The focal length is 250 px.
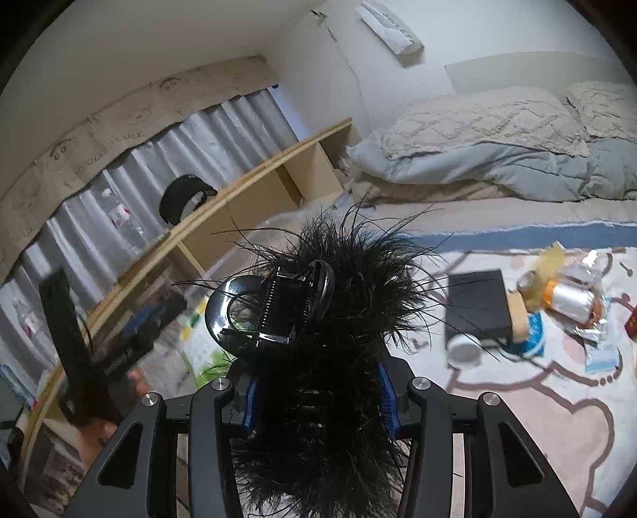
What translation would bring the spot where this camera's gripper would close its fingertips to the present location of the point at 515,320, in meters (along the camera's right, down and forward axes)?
(0.245, 0.022, 0.105)

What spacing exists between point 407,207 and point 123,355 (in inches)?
31.11

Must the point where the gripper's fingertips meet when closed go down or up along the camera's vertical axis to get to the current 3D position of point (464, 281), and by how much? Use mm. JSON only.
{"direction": "up", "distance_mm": 26}

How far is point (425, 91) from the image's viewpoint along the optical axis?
2.565ft

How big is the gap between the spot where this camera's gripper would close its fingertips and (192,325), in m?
0.29

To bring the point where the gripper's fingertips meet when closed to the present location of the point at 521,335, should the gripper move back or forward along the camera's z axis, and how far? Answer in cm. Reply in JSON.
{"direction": "forward", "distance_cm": 9.7}

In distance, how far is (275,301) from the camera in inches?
3.69

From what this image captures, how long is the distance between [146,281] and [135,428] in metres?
0.65

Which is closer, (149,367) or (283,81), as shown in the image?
(149,367)

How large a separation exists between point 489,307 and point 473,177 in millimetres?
470

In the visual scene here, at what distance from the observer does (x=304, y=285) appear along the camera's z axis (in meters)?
0.10

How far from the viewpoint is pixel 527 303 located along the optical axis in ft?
0.89

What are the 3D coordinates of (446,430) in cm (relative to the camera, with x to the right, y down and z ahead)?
(3.5, 4.4, 5.2)

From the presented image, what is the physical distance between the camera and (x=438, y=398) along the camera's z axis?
0.218 feet

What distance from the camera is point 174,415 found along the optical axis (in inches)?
2.42

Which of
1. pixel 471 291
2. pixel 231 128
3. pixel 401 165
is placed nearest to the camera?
pixel 471 291

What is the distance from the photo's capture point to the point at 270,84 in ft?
3.41

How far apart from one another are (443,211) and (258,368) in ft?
2.25

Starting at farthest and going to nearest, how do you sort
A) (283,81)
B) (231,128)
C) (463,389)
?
(283,81), (231,128), (463,389)

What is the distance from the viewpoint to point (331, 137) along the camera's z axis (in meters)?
1.22

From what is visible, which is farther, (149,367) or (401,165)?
(401,165)

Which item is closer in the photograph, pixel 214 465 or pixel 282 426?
pixel 214 465

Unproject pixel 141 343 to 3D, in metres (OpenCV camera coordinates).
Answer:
(-0.131, 0.050, 0.139)

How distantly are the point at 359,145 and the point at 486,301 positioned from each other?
660 mm

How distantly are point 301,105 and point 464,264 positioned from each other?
125.1cm

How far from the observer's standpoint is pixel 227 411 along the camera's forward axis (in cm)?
6.7

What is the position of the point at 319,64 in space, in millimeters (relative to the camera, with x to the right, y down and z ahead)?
(-5, -1060, 909)
